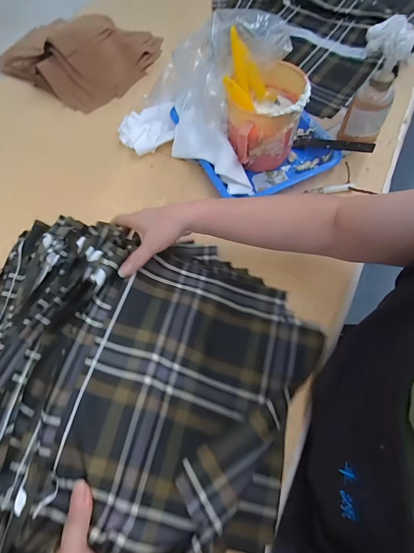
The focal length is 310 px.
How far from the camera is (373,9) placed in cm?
67.6

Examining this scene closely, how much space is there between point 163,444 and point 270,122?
1.450ft

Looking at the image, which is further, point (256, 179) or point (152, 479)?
point (256, 179)

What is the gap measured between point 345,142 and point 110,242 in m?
0.411

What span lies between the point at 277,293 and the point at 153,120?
0.412 meters

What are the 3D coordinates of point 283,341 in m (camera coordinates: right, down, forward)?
(0.100, 0.085, 0.416)

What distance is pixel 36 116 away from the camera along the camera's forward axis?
63.9 centimetres

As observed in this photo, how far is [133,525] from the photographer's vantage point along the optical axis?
0.925 feet

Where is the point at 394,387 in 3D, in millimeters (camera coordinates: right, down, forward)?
(150, 89, 256)

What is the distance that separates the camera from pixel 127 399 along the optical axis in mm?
330

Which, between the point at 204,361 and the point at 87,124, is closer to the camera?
the point at 204,361

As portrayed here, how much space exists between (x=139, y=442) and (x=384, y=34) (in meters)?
0.576

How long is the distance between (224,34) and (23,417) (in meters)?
0.536

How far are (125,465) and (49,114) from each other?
2.219 feet

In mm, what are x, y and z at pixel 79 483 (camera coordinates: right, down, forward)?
(-123, 197, 292)

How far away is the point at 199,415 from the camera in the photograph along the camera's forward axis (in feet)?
1.158

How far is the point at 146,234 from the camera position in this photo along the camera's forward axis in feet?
1.300

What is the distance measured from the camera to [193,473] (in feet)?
1.053

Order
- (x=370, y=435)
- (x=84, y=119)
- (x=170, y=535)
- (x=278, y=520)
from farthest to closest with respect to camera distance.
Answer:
(x=84, y=119)
(x=278, y=520)
(x=170, y=535)
(x=370, y=435)

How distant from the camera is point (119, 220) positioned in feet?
1.436

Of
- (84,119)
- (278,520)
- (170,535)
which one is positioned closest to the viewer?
(170,535)

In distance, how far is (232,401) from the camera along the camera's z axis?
375 millimetres
